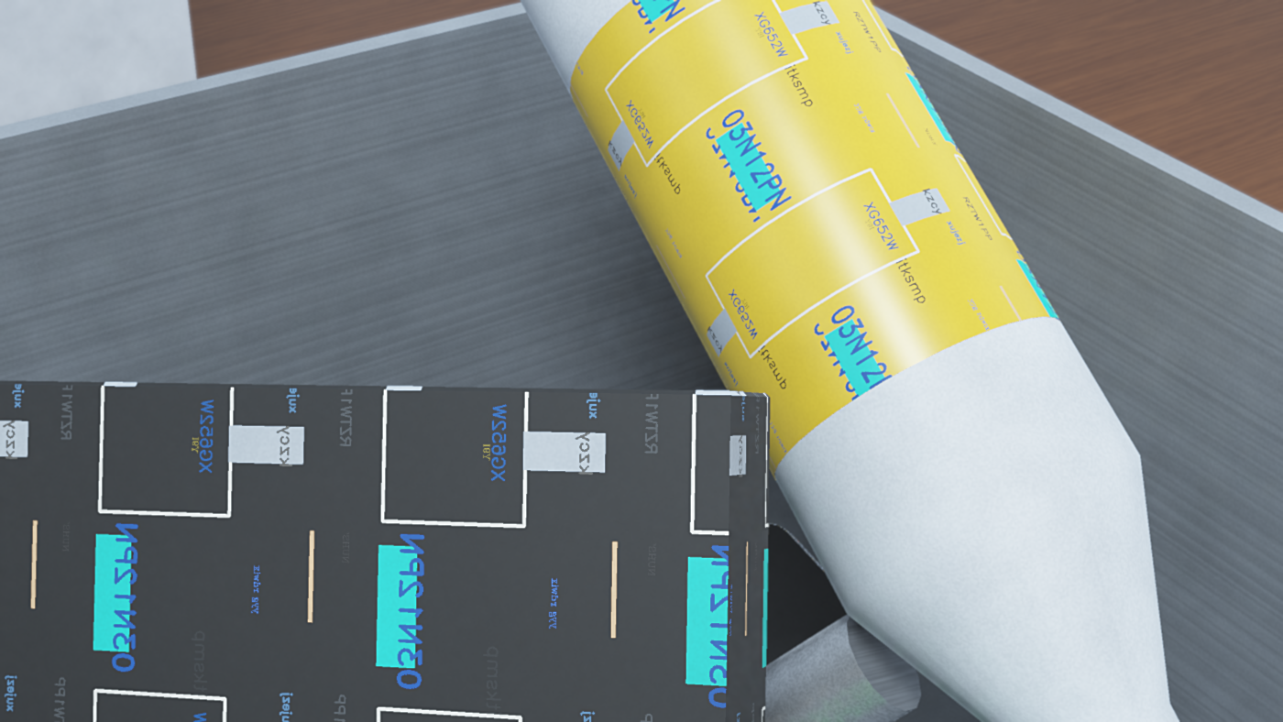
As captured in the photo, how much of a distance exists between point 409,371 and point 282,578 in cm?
24.1

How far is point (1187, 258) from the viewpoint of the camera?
53.0 cm

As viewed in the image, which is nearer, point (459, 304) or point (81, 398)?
point (81, 398)

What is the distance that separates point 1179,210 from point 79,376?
1.011ft

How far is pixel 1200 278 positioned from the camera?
0.528m

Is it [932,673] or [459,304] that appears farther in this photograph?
[459,304]

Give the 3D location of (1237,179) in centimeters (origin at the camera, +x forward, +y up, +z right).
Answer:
(228.5, 20.4, 66.8)

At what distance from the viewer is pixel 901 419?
0.442 metres

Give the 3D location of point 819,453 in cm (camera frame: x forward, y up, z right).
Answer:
(45.4, -2.1, 4.0)

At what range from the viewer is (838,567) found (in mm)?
459

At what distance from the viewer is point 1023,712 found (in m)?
0.444

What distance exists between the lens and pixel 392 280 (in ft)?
2.071

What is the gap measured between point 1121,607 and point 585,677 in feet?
0.407

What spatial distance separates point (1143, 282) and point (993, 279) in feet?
0.349

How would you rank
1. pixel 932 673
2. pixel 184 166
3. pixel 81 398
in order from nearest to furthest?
pixel 81 398 < pixel 932 673 < pixel 184 166

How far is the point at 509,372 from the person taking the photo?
676 mm

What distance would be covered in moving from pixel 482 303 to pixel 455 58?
87 mm

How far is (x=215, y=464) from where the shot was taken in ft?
1.374

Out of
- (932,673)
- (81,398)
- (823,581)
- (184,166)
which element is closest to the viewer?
(81,398)

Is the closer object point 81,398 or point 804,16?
point 81,398

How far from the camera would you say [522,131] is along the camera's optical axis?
0.634 meters

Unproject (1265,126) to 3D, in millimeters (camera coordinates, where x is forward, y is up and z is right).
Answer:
(2401, 276, 734)
